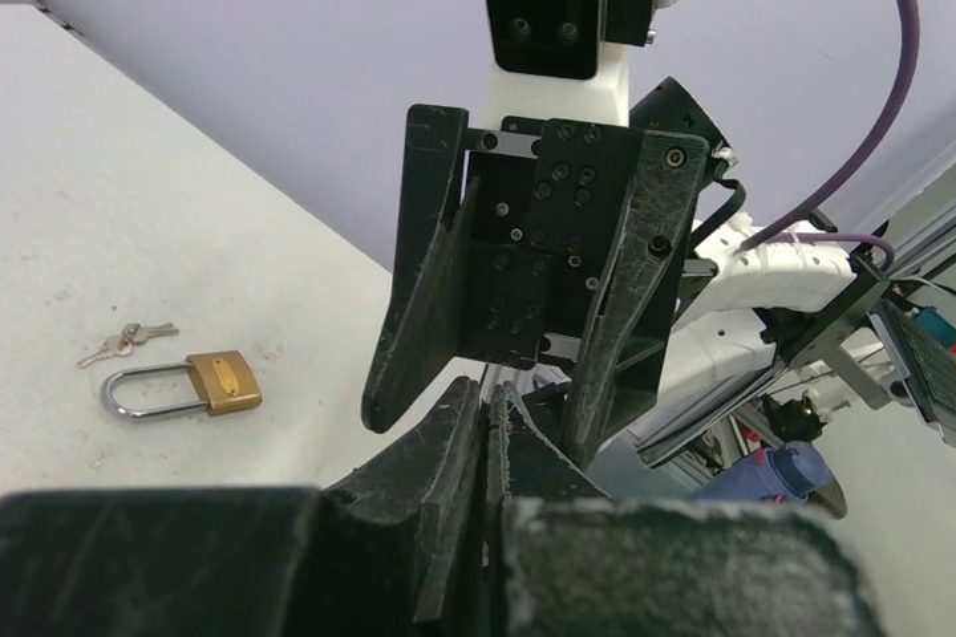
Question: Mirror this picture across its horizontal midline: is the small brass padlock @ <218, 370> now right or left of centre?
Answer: left

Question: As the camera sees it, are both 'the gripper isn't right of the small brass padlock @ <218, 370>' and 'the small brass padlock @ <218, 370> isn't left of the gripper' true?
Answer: no

